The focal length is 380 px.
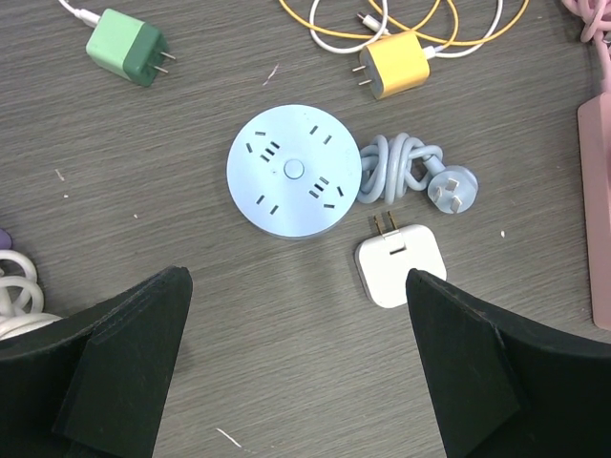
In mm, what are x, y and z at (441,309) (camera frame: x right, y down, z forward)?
(41, 24, 114)

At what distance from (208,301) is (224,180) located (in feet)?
0.316

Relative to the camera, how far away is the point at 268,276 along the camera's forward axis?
0.300 metres

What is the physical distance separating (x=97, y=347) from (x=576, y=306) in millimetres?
372

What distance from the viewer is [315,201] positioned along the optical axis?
0.899ft

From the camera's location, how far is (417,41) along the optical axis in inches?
11.76

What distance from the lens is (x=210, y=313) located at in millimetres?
293

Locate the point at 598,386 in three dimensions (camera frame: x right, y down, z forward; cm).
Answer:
(4.3, 2.3, 5.5)

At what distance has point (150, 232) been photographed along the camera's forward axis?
29.4 centimetres

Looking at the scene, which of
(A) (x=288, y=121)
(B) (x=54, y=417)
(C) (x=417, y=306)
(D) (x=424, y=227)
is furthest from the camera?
(D) (x=424, y=227)

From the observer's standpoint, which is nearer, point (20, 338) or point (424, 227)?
point (20, 338)

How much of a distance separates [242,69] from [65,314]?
0.240m

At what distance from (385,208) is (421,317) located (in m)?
0.190

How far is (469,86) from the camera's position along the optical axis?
0.330 m

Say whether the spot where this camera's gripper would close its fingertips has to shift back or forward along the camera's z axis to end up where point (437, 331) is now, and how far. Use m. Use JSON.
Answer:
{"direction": "back", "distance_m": 0.033}

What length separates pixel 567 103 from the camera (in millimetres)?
337

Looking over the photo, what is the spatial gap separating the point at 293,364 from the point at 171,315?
0.190 metres

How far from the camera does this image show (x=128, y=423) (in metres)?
0.096

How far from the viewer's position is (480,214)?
32.1 centimetres

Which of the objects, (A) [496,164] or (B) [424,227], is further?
(A) [496,164]

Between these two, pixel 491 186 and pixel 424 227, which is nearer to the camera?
pixel 424 227

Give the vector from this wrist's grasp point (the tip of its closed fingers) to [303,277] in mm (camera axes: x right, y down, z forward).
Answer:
(1, 19, 153)

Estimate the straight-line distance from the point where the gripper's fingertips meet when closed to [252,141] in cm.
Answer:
15.8

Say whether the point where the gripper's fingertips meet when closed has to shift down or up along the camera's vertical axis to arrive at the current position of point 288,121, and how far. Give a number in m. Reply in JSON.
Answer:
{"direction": "up", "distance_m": 0.100}

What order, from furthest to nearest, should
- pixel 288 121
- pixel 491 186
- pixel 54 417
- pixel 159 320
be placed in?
pixel 491 186
pixel 288 121
pixel 159 320
pixel 54 417

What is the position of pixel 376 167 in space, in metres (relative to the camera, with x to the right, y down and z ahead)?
(0.051, -0.046, 0.273)

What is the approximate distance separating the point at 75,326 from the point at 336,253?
0.771ft
